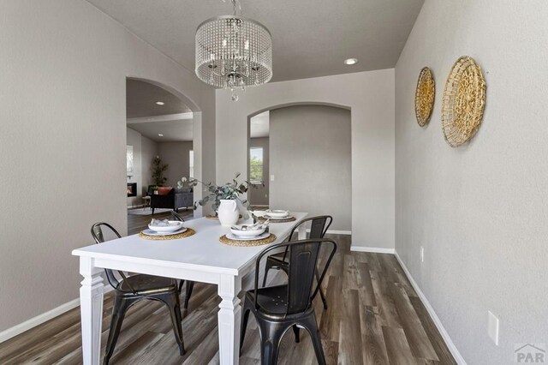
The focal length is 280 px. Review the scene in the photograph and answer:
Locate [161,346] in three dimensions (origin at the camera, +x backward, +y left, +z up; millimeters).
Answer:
(-1783, 721, -1050)

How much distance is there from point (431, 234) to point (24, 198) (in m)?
3.07

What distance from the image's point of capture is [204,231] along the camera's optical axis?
1.93 metres

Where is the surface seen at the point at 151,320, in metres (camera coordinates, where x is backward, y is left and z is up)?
(-2.12, 0.94, -1.05)

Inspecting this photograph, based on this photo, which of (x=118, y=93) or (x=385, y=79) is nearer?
(x=118, y=93)

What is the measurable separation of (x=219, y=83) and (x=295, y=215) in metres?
1.66

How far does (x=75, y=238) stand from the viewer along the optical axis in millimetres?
2385

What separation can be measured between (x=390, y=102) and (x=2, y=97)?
13.5 feet

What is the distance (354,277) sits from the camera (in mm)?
3055

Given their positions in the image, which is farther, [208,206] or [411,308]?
[208,206]

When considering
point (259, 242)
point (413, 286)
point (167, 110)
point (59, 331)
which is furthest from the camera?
point (167, 110)

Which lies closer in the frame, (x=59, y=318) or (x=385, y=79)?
(x=59, y=318)

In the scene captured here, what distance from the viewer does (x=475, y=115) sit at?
4.59 feet

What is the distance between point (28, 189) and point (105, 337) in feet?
3.92

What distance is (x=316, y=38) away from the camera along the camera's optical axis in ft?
10.1

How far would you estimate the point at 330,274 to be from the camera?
123 inches

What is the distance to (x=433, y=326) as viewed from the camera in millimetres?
2023

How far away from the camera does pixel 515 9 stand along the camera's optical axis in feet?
3.67

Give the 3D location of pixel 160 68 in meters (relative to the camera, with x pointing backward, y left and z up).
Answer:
(-3.43, 1.40, 1.40)

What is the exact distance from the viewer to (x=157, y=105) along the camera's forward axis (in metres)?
6.50

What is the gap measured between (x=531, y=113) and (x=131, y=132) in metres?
11.2

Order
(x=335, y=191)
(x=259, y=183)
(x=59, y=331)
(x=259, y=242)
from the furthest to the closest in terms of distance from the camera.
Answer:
(x=259, y=183) → (x=335, y=191) → (x=59, y=331) → (x=259, y=242)

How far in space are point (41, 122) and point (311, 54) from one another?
2856 millimetres
